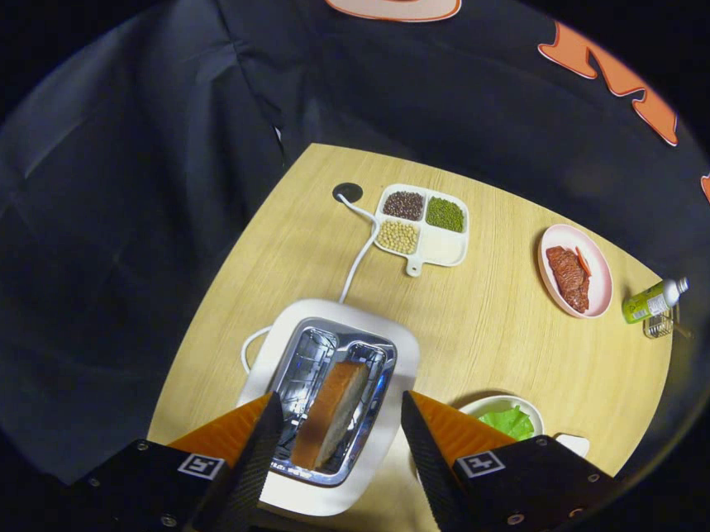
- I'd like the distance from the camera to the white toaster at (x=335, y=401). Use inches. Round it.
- It's about 5 in away.
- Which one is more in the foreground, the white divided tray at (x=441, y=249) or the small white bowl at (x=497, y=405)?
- It looks like the small white bowl is nearer.
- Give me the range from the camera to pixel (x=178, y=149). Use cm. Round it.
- Somewhere near 57 cm.
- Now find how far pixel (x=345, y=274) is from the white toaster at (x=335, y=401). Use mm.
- Roughly 288 mm in a straight line.
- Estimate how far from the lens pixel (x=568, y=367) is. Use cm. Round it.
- About 32 cm.
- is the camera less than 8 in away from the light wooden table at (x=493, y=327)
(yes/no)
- No
